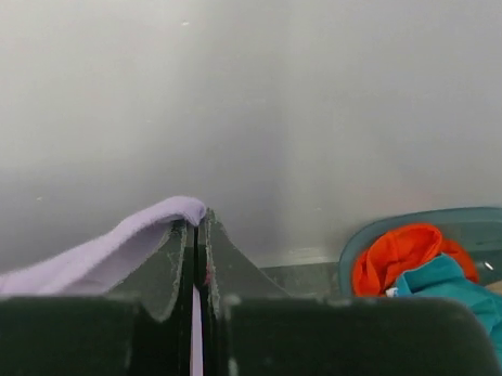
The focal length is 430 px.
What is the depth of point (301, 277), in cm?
57.5
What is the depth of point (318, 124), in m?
0.39
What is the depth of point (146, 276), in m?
0.09
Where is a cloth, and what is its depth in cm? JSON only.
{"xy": [407, 247], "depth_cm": 49.7}
